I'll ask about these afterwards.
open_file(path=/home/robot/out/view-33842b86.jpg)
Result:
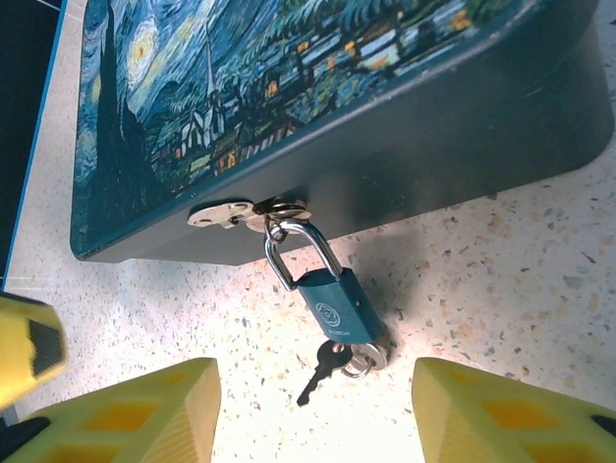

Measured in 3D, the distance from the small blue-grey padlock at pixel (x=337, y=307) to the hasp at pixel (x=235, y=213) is 4.6 cm.
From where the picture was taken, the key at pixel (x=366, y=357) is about 13.5 cm away.
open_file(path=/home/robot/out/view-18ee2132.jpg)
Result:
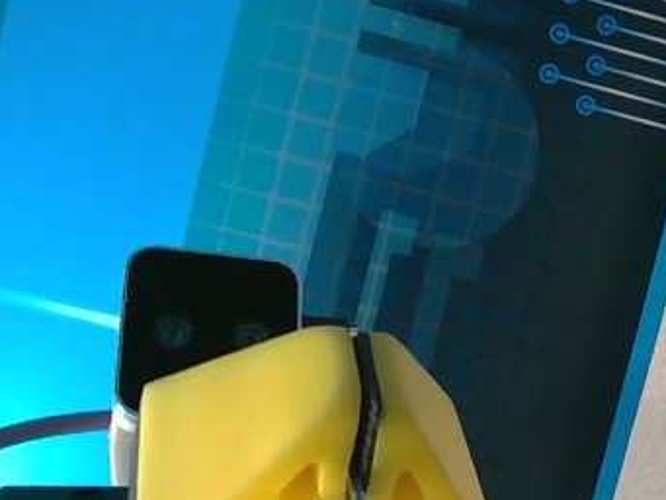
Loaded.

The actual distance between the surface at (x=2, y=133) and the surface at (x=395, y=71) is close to 34.2 cm.
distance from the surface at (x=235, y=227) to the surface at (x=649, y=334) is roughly 37.8 cm
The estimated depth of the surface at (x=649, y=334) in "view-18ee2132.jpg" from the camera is 64.5 cm.
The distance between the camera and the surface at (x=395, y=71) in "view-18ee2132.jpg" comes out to 69.2 cm.
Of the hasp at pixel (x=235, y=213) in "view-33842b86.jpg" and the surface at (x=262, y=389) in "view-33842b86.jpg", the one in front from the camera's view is the hasp at pixel (x=235, y=213) in "view-33842b86.jpg".
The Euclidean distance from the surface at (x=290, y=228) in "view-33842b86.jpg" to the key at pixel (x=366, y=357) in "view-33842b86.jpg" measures 5.6 cm.
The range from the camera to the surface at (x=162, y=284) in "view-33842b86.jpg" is 24.7 cm.
